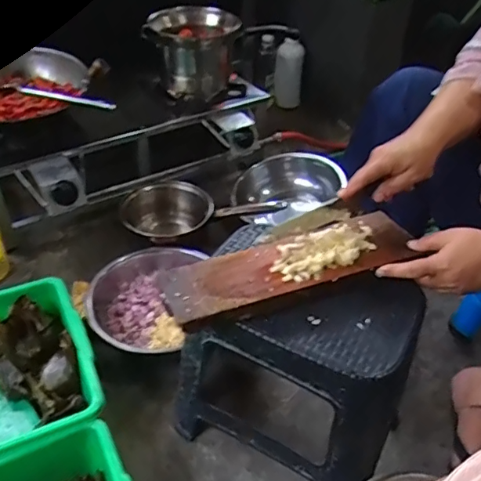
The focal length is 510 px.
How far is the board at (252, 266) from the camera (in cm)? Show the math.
Edge pixels: (166, 306), (412, 236)
True size ≈ 33.2 cm
Size in pixels = √((412 − 166)² + (306 − 236)²) = 256 px
Distance = focal length × true size / size in pixels = 510 × 33.2 / 256 = 66.1 cm
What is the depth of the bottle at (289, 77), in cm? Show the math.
Edge pixels: (291, 38), (284, 108)
True size ≈ 23.1 cm
Size in pixels = √((291 − 284)² + (108 − 38)²) = 70 px
Distance = focal length × true size / size in pixels = 510 × 23.1 / 70 = 168.3 cm
